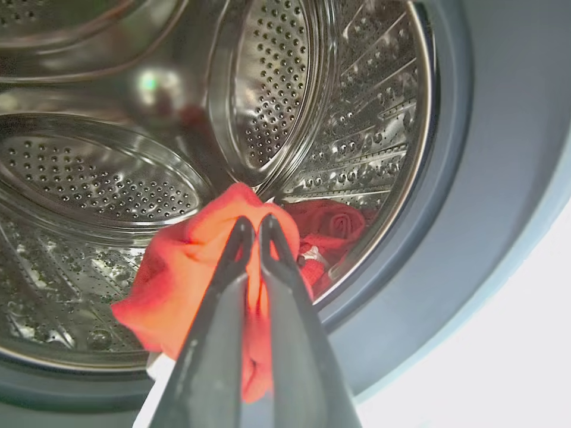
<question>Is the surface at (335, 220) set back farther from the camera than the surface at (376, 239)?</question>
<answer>Yes</answer>
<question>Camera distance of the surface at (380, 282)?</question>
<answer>Estimated at 28.5 centimetres.</answer>
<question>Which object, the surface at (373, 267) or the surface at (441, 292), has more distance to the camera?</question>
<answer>The farther one is the surface at (373, 267).</answer>
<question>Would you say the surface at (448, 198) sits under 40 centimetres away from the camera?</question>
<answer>Yes</answer>
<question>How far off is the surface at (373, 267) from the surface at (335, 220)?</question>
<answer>It's about 8.6 centimetres.</answer>
